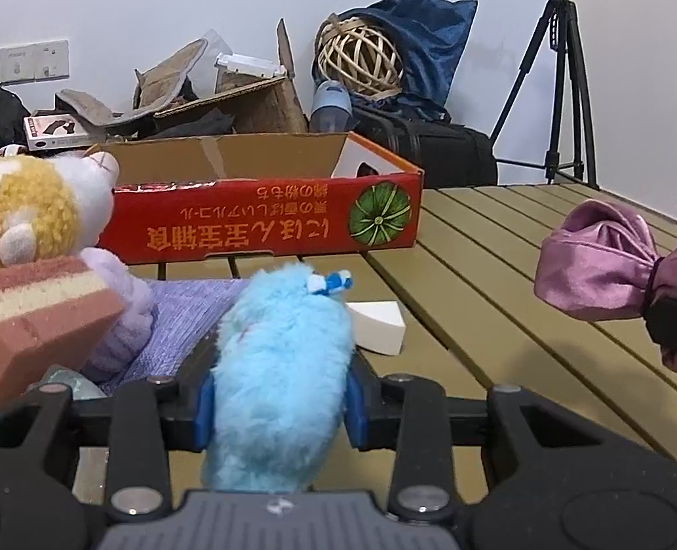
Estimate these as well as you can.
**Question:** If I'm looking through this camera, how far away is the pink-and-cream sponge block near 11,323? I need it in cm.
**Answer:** 12.6 cm.

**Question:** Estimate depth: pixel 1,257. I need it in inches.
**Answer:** 7.4 in.

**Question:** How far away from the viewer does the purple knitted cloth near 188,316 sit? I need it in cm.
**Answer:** 25.6 cm.

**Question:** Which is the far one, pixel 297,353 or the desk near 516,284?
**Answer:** The desk near 516,284.

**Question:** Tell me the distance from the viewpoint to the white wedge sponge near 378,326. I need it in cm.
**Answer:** 30.5 cm.

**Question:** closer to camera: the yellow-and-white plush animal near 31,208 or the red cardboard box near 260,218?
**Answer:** The yellow-and-white plush animal.

